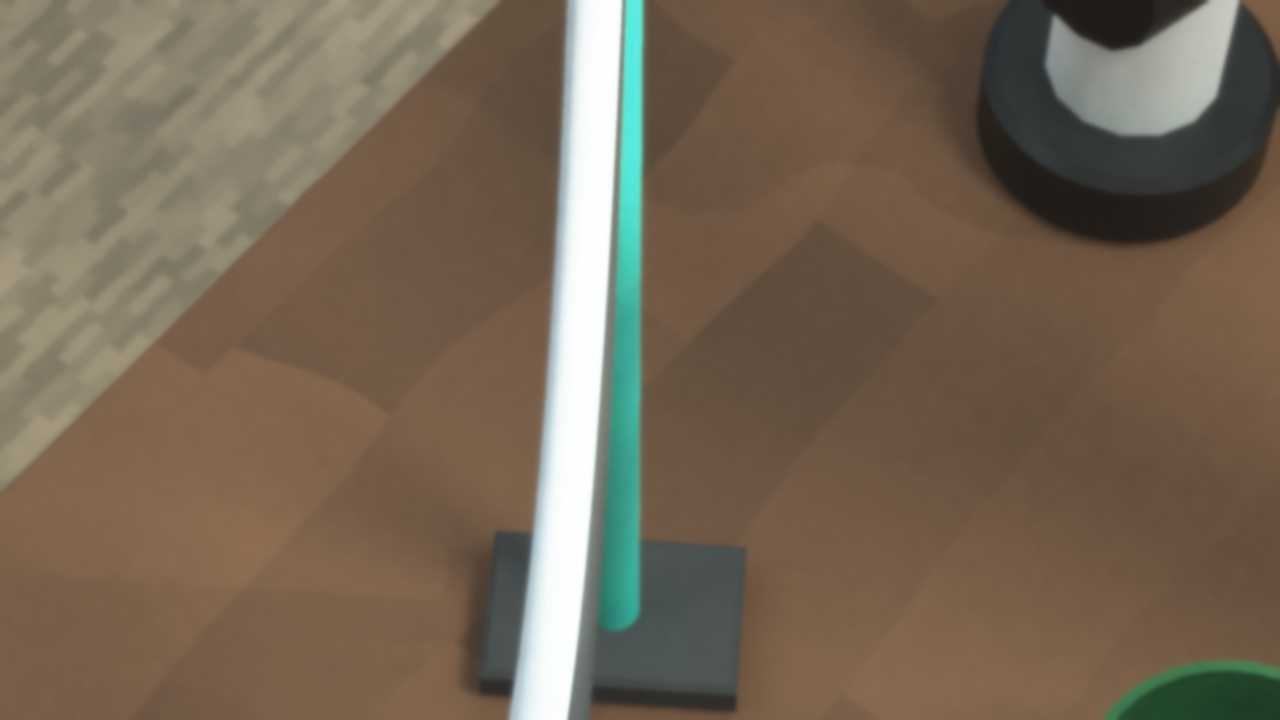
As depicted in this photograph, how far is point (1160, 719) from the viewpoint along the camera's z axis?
927 mm

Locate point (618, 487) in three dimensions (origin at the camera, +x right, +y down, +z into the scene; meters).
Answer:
(-0.006, 0.035, 0.963)

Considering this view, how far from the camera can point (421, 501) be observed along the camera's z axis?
1074 millimetres

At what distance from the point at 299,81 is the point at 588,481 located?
4.304 ft

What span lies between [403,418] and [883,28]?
0.720 feet

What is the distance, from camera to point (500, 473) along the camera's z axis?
3.541 ft

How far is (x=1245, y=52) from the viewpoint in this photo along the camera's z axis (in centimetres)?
112.4

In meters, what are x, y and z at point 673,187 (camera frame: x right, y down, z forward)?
(0.011, -0.056, 1.138)

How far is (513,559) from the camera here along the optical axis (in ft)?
3.43

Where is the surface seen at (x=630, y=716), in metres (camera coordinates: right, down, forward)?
(-0.003, 0.106, 1.034)

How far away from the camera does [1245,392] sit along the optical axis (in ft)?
3.60

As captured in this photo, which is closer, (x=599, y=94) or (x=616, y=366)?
(x=599, y=94)

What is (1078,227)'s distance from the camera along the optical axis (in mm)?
1120

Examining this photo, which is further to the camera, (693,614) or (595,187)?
(693,614)

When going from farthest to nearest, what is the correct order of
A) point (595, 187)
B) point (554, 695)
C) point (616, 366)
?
point (616, 366), point (595, 187), point (554, 695)

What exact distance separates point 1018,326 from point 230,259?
0.92 m

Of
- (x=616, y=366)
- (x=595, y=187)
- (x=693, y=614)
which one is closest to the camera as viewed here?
(x=595, y=187)

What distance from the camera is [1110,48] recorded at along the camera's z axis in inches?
41.16

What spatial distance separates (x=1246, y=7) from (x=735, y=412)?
21.9cm

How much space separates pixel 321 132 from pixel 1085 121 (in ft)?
3.12

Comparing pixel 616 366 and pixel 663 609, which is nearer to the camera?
pixel 616 366

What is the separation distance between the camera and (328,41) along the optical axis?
6.682 feet

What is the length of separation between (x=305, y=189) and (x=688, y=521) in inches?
37.15
